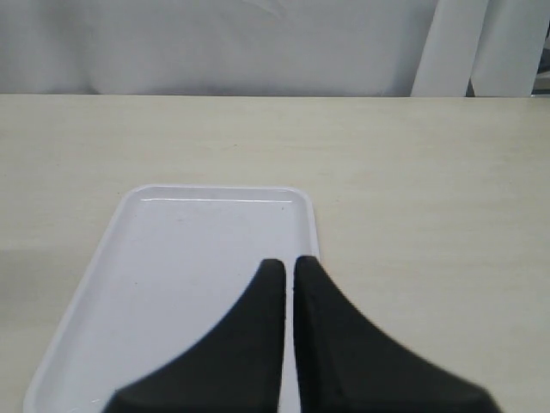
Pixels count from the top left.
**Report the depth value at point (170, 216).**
41.3 centimeters

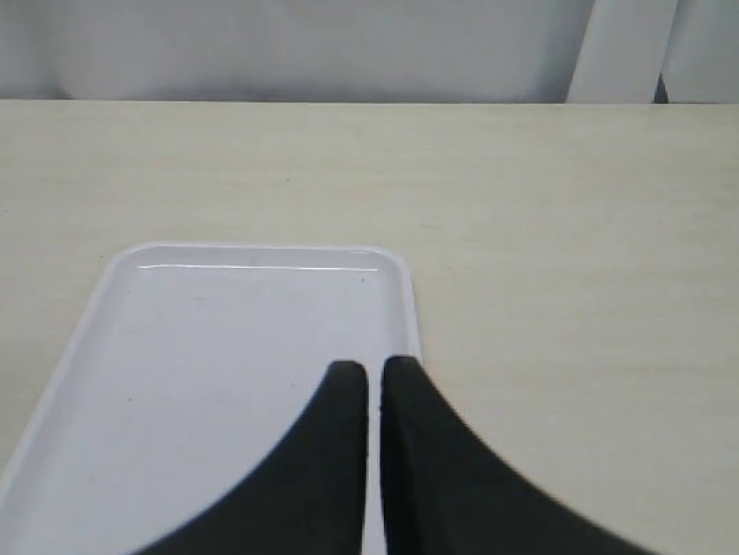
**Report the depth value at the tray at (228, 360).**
37.0 centimeters

